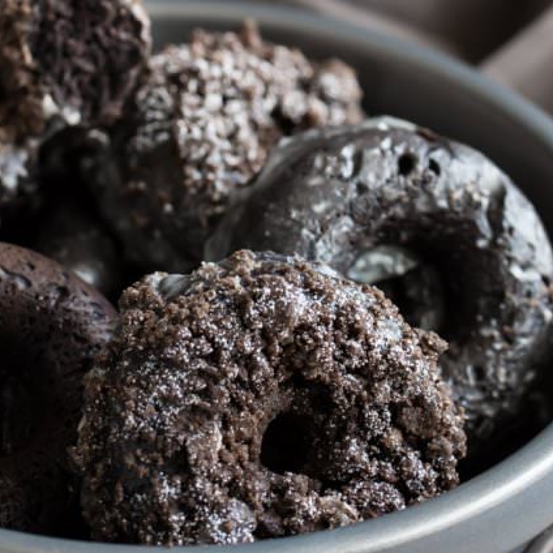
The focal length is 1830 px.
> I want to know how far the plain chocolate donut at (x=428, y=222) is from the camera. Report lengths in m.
0.425 m
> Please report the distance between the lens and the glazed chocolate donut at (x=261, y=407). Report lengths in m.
0.368 m
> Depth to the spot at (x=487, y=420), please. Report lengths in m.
0.423 m
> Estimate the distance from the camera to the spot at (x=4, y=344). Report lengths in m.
0.398 m
